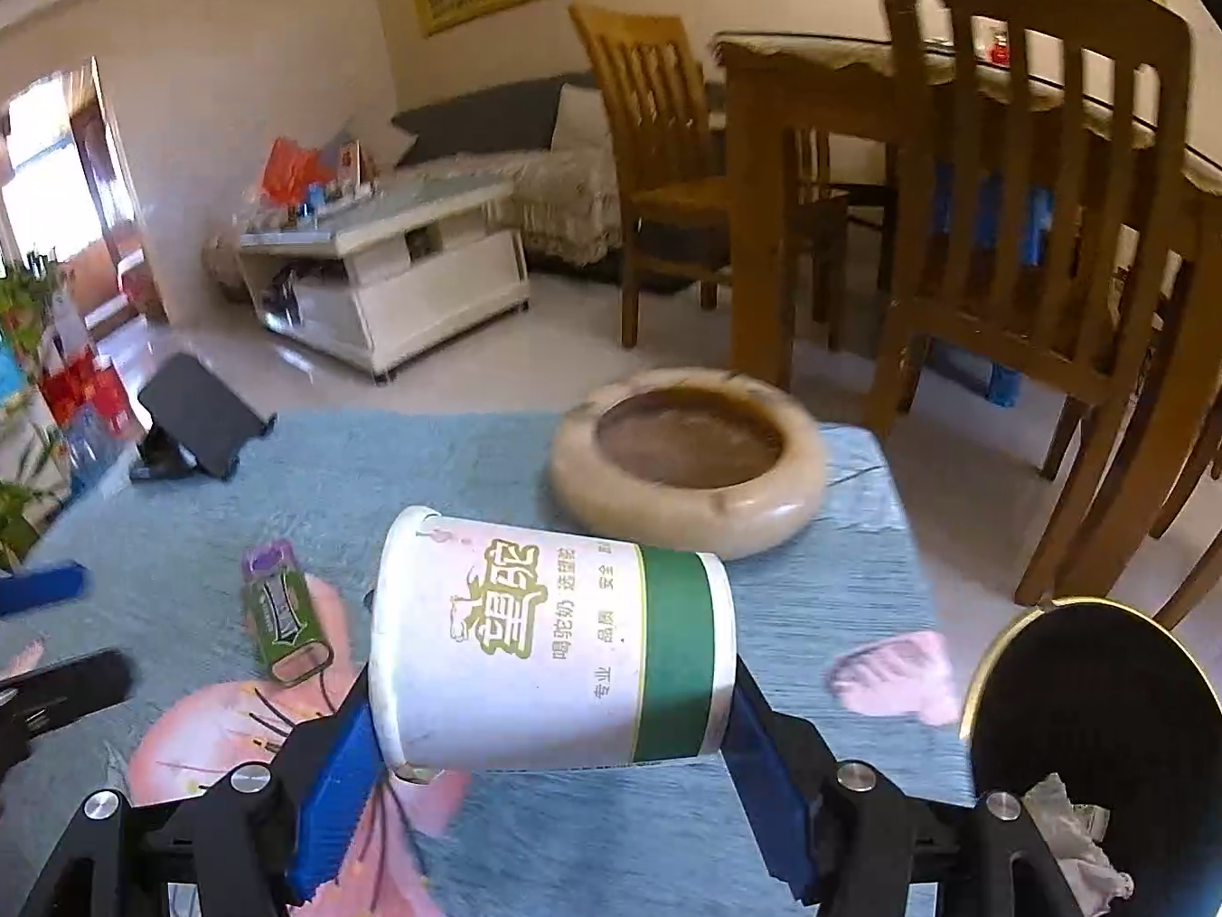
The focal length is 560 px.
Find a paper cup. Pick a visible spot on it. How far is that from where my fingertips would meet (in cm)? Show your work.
Where the fingertips would meet: at (554, 675), depth ≈ 12.9 cm
Paper cup: at (550, 652), depth ≈ 9.4 cm
Ahead = object depth − fingertip depth = 9.4 − 12.9 = -3.5 cm
Right of the fingertips ≈ -0.1 cm
Down from the fingertips ≈ -1.4 cm
Straight-line distance = √(ahead² + right² + down²) = √((-3.5)² + (-0.1)² + (-1.4)²) = 3.8 cm
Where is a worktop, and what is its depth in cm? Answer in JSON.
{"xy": [650, 896], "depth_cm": 14.2}
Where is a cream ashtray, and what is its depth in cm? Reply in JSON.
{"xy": [690, 462], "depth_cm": 27.8}
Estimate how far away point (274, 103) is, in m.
2.387
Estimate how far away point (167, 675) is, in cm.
22.6
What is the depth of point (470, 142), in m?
2.480
